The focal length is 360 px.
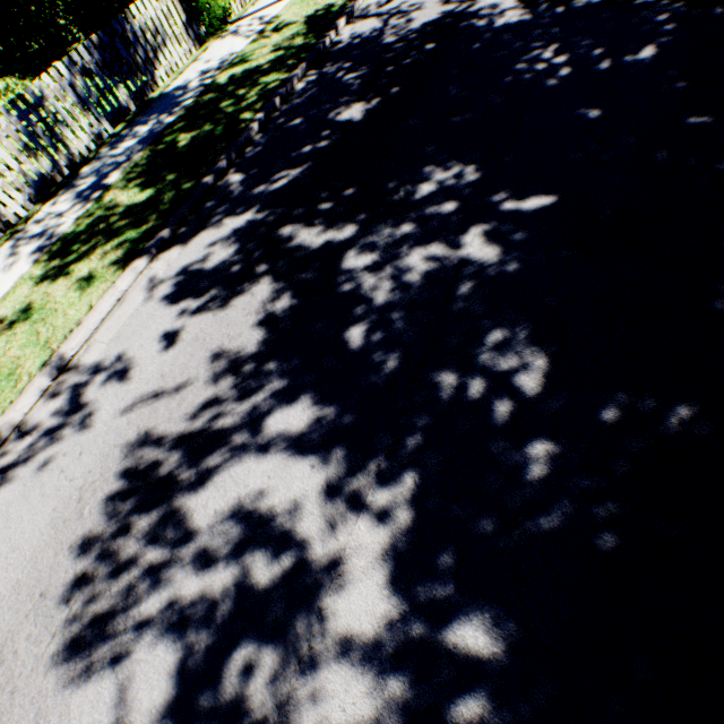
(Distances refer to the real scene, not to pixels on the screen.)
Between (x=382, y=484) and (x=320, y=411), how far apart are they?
38.0 inches

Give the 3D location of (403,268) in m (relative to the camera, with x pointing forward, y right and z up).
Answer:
(4.34, 0.50, 1.12)

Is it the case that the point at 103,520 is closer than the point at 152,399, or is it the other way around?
the point at 103,520

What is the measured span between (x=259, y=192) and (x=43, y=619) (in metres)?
5.68

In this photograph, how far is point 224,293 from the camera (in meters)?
4.78

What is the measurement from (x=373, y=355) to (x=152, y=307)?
3.27 metres

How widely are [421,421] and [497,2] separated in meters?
8.52

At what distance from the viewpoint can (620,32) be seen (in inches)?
224

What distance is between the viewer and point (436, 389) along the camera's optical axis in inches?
139

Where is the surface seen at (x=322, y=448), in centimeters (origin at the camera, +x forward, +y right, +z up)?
(349, -38, -83)

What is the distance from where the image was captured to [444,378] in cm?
357

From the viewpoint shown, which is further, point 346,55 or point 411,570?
point 346,55

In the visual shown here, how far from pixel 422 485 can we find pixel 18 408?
4.91 m

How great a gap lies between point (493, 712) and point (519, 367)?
2.59 metres

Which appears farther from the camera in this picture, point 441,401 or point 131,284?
point 131,284

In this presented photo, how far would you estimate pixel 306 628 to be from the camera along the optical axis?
2.83m

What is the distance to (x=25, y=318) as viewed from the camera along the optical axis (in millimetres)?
5223

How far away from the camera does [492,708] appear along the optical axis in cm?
241

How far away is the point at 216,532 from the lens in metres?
3.33

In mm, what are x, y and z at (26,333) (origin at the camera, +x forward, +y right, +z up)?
(5062, -4691, 403)

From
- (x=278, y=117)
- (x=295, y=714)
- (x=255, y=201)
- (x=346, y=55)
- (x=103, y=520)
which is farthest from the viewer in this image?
(x=346, y=55)

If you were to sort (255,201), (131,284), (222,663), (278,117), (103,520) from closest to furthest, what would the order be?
(222,663) → (103,520) → (131,284) → (255,201) → (278,117)

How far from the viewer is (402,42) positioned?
7.02m
